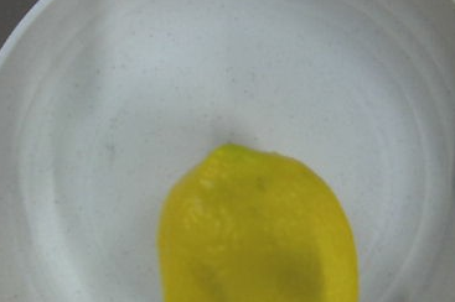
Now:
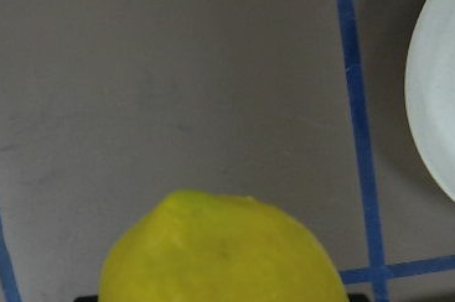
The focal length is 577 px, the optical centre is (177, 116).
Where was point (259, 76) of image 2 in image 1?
out of view
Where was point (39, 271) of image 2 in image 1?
out of view
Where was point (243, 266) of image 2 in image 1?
moved
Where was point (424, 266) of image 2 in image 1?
out of view
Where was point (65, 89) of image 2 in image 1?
out of view
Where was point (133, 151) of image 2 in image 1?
out of view
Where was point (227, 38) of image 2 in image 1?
out of view
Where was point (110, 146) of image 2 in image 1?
out of view
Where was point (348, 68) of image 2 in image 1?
out of view
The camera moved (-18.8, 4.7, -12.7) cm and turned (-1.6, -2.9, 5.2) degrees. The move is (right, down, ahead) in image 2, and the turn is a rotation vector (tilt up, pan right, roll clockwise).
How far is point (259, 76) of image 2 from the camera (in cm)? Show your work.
In image 1: out of view, so can't triangulate
Depth by eye ≈ 35.2 cm
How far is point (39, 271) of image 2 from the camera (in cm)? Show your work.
In image 1: out of view, so can't triangulate
Depth by eye ≈ 37.6 cm
